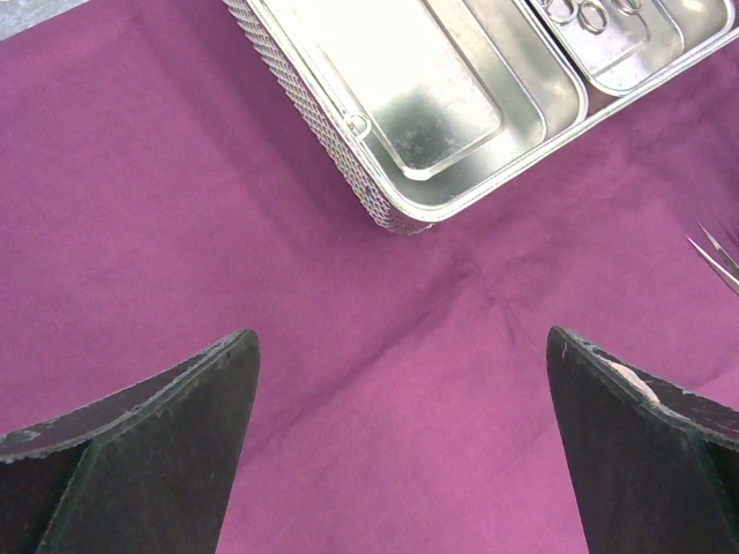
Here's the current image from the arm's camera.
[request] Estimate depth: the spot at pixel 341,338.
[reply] Approx. 32.0 centimetres
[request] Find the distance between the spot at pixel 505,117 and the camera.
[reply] Approx. 36.1 centimetres
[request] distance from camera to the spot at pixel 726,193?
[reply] Approx. 38.5 centimetres
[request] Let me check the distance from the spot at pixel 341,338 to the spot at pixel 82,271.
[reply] Approx. 15.8 centimetres
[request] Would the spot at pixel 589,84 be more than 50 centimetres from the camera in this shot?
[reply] No
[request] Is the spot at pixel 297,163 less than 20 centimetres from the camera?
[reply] No
